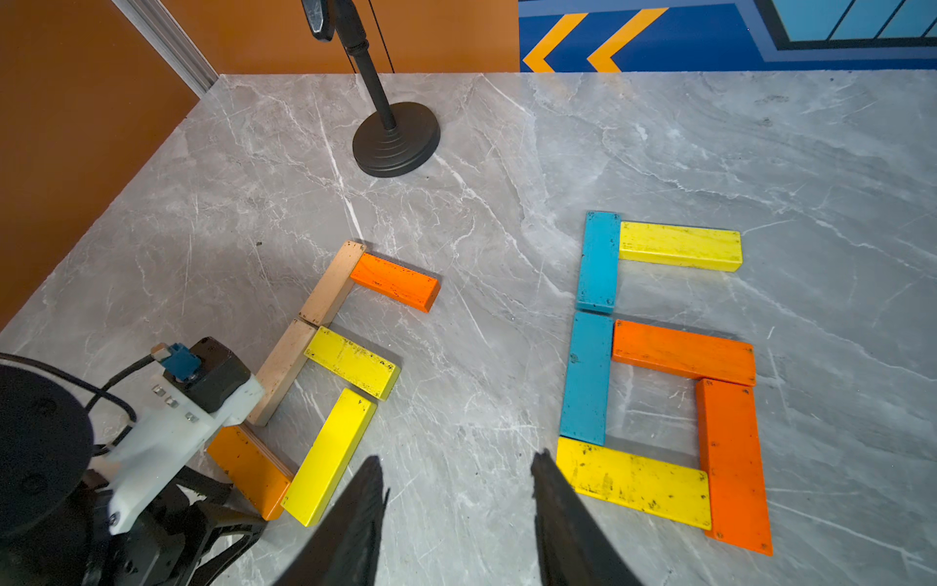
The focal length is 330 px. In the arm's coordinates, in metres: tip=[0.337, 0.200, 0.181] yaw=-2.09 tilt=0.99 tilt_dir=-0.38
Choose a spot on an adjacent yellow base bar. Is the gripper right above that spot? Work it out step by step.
Adjacent yellow base bar: at (634, 482)
Spot straight below the gripper: (508, 482)
Error right in the picture ≈ 0.082 m
Error up in the picture ≈ 0.000 m
Picture right, in the arm's axes = (cos(yaw), sin(yaw)) = (cos(-2.09), sin(-2.09)) = (-0.496, -0.868)
Picture up, in the arm's axes = (-sin(yaw), cos(yaw)) = (0.868, -0.496)
Move = error right × picture right + error up × picture up = 0.082 × (-0.496, -0.868) + 0.000 × (0.868, -0.496) = (-0.041, -0.071) m
New position = tip + move = (0.337, 0.200) + (-0.041, -0.071) = (0.296, 0.129) m
Distance to move = √((-0.041)² + (-0.071)²) = 0.082 m
Lined up (within 0.02 m)? 0.082 ≥ 0.02, so no
